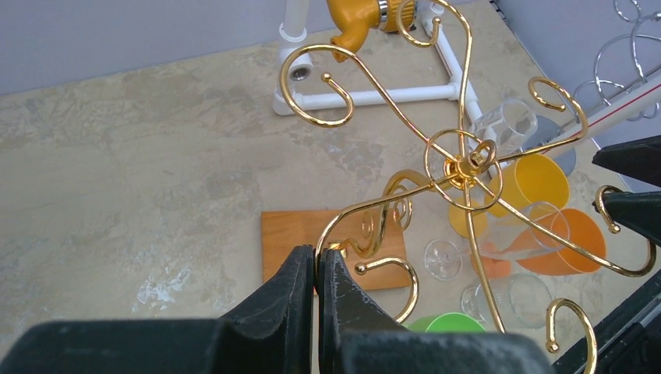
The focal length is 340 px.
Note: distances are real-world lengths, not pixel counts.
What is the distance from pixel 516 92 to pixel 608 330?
1.600 ft

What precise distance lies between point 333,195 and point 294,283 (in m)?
0.44

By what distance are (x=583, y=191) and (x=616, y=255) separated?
5.25 inches

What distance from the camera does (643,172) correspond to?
23.6 cm

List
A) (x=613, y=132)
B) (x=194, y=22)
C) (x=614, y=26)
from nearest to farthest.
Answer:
(x=194, y=22) < (x=614, y=26) < (x=613, y=132)

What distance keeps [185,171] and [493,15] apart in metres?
0.79

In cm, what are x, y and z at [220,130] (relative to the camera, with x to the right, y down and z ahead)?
(-17.8, -9.1, 52.6)

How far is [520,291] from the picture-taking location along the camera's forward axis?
20.98 inches

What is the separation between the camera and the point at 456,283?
1.746 feet

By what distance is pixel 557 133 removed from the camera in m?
0.68

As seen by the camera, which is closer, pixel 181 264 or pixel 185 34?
pixel 181 264

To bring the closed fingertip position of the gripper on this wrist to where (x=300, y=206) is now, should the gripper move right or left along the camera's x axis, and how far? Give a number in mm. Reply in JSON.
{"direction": "left", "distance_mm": 45}

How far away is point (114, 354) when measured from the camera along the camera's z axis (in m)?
0.03

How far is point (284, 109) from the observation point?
0.54 m

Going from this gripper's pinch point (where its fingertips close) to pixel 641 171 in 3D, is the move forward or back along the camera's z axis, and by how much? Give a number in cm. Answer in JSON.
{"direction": "forward", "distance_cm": 8.7}

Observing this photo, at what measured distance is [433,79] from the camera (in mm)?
680

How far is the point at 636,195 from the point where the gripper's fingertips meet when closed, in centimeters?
20.4

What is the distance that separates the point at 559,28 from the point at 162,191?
0.90 metres

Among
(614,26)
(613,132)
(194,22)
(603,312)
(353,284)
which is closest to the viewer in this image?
(353,284)

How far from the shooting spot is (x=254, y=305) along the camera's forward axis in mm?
78

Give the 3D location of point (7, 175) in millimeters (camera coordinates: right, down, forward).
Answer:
(-423, -16, 430)

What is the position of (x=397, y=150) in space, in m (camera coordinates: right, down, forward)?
(0.112, -0.066, 0.596)

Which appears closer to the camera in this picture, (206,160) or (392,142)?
(206,160)

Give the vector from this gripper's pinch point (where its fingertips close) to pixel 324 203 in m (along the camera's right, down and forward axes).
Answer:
(-0.008, 0.000, 0.377)

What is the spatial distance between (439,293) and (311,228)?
0.23 metres

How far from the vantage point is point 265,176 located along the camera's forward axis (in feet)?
1.70

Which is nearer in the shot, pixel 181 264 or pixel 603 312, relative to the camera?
pixel 181 264
